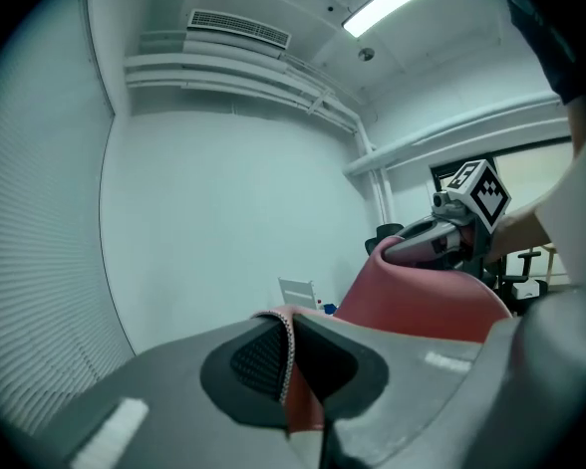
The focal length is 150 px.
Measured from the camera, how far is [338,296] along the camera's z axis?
1781 millimetres

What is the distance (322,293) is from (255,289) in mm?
810

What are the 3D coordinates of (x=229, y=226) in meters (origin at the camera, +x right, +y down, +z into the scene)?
(-0.517, -0.067, 1.166)

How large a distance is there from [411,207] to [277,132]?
201.4 cm

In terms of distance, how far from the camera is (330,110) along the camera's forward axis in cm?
167.6

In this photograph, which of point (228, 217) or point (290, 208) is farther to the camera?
point (290, 208)

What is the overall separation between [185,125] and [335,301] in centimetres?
248.4

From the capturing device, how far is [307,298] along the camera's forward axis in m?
1.00

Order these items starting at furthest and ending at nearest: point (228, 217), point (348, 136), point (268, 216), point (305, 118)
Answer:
point (348, 136) → point (305, 118) → point (268, 216) → point (228, 217)

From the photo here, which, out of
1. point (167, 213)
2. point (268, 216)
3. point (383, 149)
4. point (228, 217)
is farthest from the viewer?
point (383, 149)

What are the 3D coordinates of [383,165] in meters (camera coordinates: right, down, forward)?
(1.278, -0.972, 1.864)

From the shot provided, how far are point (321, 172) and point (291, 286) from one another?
1455 millimetres

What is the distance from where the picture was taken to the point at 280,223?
1439mm

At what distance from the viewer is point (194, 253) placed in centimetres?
97.5

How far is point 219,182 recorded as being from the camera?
3.796 feet

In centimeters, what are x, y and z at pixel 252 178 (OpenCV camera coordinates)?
(-37.3, -52.6, 132.9)

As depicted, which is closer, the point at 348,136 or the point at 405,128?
the point at 405,128

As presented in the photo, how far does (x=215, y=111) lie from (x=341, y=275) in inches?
93.13

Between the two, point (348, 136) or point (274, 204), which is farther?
point (348, 136)

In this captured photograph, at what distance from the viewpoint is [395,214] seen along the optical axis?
192.2 cm

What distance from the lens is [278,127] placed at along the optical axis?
1566 millimetres

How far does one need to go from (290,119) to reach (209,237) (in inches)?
68.78

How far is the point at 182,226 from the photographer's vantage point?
0.95 metres
